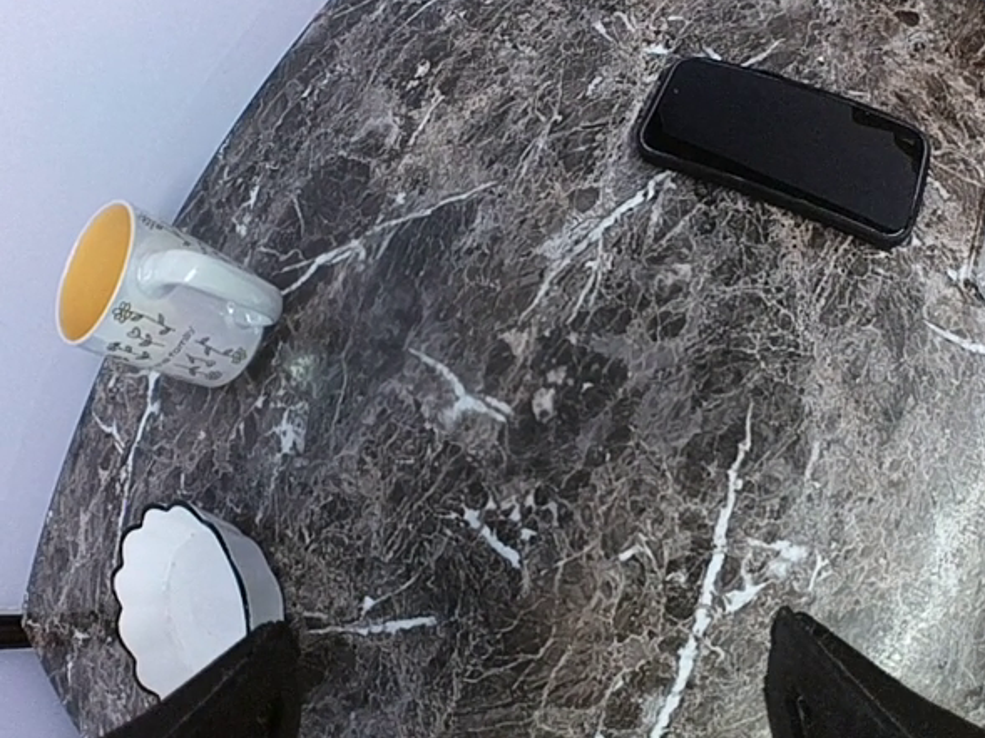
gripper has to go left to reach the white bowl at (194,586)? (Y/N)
Y.
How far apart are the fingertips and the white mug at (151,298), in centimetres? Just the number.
27.1
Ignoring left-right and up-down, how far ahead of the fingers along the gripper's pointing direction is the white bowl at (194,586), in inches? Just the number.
6.4
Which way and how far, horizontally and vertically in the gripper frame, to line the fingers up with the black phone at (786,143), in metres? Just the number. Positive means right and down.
[0.131, -0.082]
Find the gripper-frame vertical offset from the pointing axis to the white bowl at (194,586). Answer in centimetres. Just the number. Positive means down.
17.7
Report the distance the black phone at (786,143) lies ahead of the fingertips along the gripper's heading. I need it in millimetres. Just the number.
217
